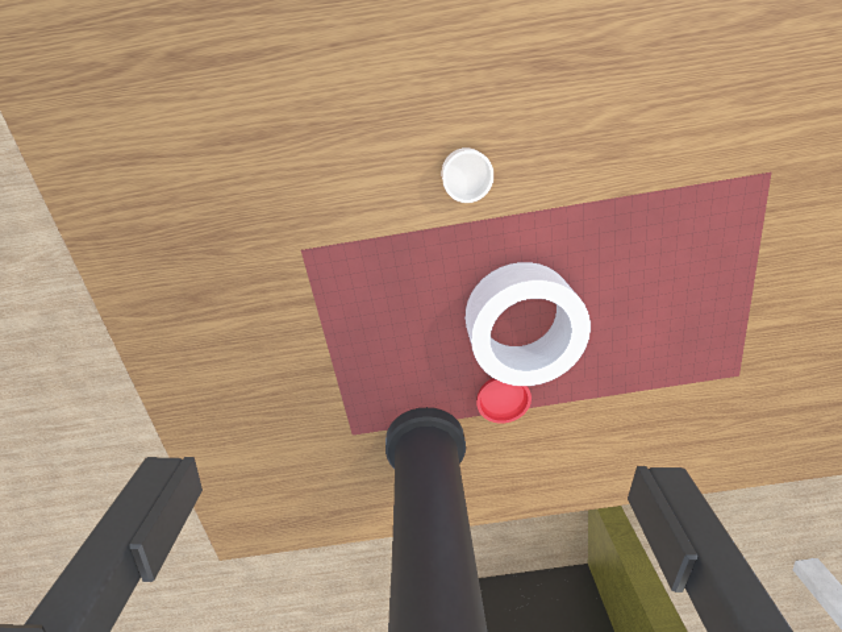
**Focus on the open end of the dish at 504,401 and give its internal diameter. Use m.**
0.05

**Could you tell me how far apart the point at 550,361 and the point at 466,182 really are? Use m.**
0.19

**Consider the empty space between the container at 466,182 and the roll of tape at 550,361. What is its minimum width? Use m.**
0.08

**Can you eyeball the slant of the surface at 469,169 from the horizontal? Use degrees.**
0

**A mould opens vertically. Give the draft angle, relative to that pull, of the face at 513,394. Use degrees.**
90

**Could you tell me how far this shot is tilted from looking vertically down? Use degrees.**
26

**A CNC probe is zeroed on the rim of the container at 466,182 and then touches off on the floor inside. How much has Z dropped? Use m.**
0.02

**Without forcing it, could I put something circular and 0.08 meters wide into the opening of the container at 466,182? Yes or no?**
No

